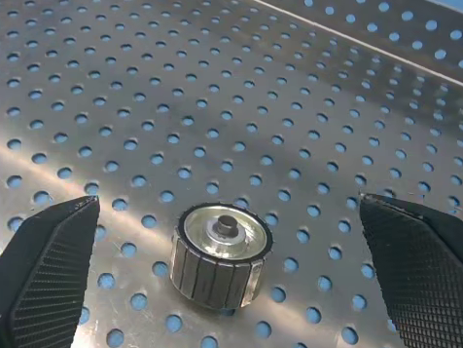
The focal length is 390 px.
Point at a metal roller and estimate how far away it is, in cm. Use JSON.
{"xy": [221, 242], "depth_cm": 14.0}
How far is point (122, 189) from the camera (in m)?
0.187
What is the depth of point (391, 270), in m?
0.086
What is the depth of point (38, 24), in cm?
25.5
